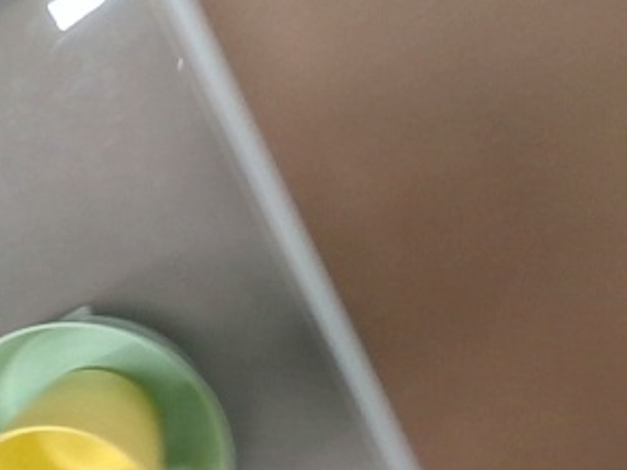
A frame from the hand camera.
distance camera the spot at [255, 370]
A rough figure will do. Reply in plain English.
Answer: Looks like 15 inches.
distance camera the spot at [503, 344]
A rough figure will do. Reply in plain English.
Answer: Looks like 15 inches.
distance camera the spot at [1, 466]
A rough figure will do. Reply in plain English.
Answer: Looks like 12 inches.
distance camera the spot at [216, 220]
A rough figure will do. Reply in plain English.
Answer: Looks like 14 inches.
